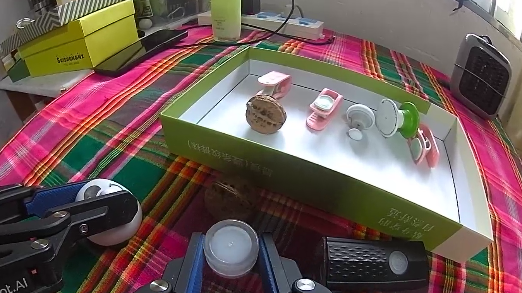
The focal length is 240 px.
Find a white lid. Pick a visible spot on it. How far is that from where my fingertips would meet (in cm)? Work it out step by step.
Where the fingertips would meet: pixel (230, 246), depth ≈ 12.9 cm
White lid: pixel (230, 253), depth ≈ 11.0 cm
Forward = object depth − fingertip depth = 11.0 − 12.9 = -1.9 cm
Right of the fingertips ≈ 0.0 cm
Down from the fingertips ≈ -0.2 cm
Total distance = √(forward² + right² + down²) = √((-1.9)² + 0.0² + (-0.2)²) = 1.9 cm
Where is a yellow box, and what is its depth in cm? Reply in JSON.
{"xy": [75, 44], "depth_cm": 30.0}
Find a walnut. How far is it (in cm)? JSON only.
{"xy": [265, 114], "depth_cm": 17.0}
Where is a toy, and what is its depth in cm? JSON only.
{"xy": [119, 235], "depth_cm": 12.6}
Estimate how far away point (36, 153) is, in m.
0.198
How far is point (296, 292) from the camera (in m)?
0.075
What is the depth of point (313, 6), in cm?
44.9
